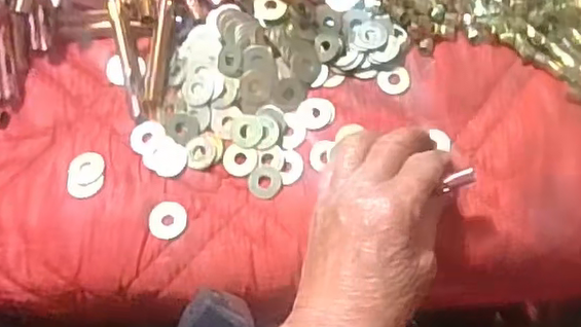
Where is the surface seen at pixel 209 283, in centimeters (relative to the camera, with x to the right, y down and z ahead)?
(-4.7, 7.4, 40.6)

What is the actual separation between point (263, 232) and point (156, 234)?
65 millimetres

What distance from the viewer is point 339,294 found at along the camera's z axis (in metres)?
0.316

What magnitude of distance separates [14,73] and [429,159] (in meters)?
0.287

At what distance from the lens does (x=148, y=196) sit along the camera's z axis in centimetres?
41.6

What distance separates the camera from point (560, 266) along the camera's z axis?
0.383m

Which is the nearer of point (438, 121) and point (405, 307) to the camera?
point (405, 307)

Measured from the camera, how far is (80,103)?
0.447 meters

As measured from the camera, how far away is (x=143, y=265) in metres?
0.407

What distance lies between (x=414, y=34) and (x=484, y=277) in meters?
0.170

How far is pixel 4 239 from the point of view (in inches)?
16.53

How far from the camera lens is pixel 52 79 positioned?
17.92 inches

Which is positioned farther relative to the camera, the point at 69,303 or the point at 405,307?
the point at 69,303

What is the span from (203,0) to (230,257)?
0.180 meters

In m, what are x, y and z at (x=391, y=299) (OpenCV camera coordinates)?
(0.052, 0.069, 0.316)

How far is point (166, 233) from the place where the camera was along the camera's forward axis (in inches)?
15.98

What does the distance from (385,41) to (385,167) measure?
0.388ft

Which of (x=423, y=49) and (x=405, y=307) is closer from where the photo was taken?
(x=405, y=307)

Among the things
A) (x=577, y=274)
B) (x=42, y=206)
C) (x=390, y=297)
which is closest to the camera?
(x=390, y=297)

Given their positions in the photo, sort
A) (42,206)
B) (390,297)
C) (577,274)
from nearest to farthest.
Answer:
(390,297) → (577,274) → (42,206)

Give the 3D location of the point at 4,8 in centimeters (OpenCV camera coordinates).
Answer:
(-18.5, -10.4, 44.3)

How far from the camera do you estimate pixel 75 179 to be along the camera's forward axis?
0.424 meters
